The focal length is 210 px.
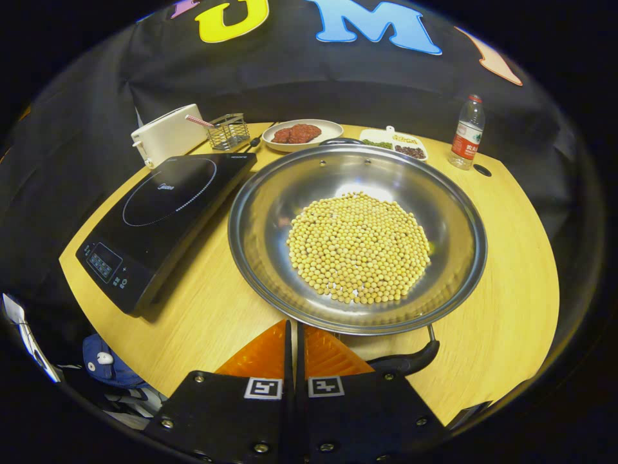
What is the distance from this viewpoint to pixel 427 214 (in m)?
0.234

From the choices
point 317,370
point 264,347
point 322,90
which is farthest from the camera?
point 322,90

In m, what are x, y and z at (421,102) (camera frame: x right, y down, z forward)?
(0.328, -0.408, 0.404)

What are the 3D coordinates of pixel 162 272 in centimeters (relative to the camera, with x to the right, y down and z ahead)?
(-16.3, 5.2, 18.4)

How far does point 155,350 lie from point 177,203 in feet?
0.760

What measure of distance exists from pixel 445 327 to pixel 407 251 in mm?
111

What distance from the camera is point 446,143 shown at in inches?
18.72

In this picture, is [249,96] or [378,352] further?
[249,96]

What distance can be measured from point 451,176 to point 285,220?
1.245 feet

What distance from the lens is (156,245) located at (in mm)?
202

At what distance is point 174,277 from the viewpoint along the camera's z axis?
0.730ft

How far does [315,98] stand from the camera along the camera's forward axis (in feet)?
1.653

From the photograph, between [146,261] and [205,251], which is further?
[205,251]

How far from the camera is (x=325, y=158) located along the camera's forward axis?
265mm

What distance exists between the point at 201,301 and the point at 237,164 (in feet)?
0.839

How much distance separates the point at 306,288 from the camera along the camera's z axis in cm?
19.5

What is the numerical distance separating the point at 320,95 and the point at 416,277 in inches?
23.57

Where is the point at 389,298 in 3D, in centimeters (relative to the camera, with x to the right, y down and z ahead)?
(8.0, 7.3, 18.4)

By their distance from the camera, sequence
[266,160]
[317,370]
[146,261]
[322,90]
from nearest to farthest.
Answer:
[317,370]
[146,261]
[266,160]
[322,90]

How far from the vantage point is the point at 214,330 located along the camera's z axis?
0.585 feet

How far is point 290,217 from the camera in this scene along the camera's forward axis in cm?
25.1

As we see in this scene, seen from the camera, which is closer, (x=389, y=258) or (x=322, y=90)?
(x=389, y=258)

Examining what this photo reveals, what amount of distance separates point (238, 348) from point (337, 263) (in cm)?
14.4
